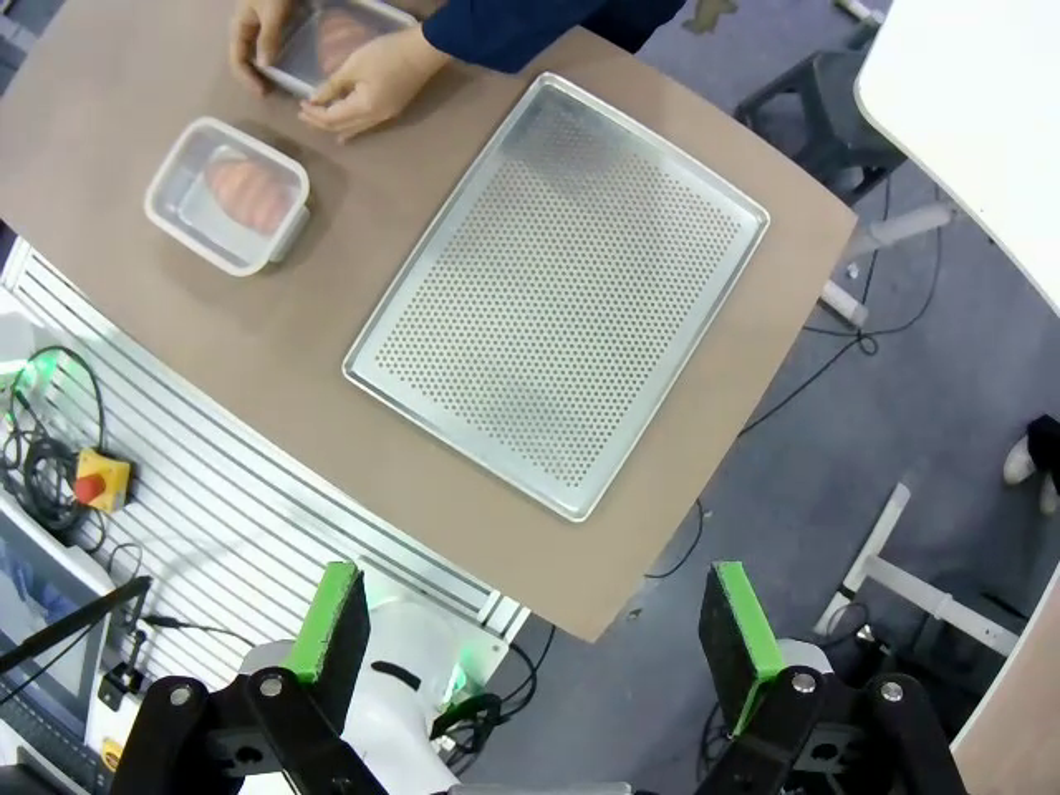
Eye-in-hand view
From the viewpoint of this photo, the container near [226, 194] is 22.3 inches away.
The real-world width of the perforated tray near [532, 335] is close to 12.1 inches.
